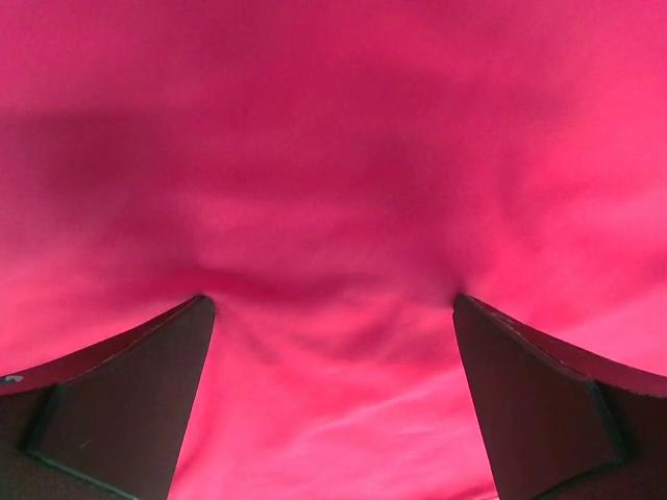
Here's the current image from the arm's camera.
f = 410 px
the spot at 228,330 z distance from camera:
15cm
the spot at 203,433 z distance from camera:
19cm
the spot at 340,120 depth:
12cm
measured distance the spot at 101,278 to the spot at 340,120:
10cm
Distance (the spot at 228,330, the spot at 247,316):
1cm
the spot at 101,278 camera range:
14cm
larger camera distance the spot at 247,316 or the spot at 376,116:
The spot at 247,316
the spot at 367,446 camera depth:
20cm
